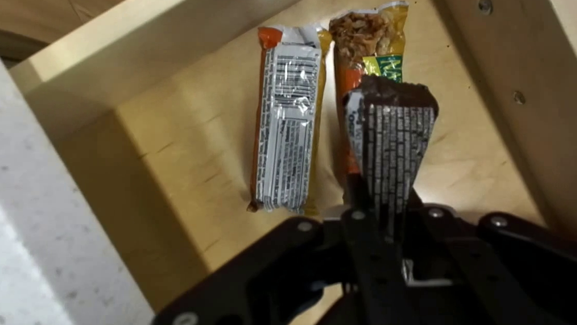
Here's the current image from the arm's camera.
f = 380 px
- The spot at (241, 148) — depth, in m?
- 0.263 m
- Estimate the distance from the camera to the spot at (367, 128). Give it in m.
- 0.136 m
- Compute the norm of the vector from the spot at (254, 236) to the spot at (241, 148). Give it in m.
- 0.063 m
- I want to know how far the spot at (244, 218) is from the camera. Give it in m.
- 0.268 m
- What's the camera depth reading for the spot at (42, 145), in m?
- 0.145 m
